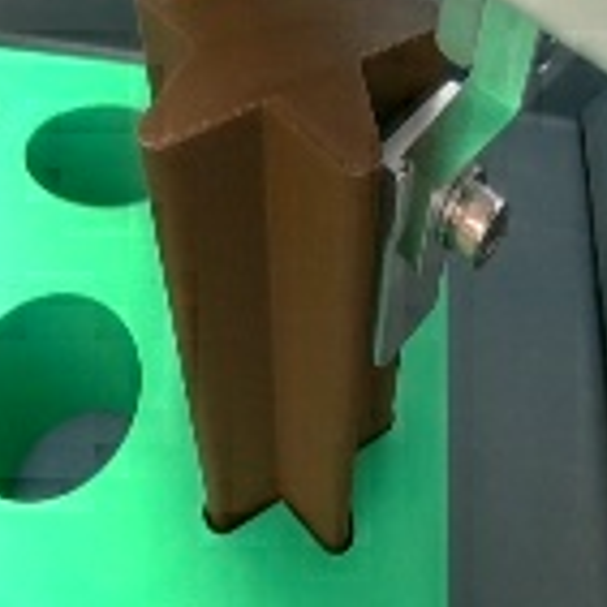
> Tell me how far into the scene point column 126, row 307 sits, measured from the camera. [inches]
8.0 in
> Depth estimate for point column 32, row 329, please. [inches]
8.2 in
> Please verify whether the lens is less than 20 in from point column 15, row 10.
Yes
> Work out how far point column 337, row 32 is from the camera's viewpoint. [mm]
122 mm
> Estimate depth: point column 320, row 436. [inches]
5.7 in
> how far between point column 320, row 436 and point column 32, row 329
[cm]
11.0 cm
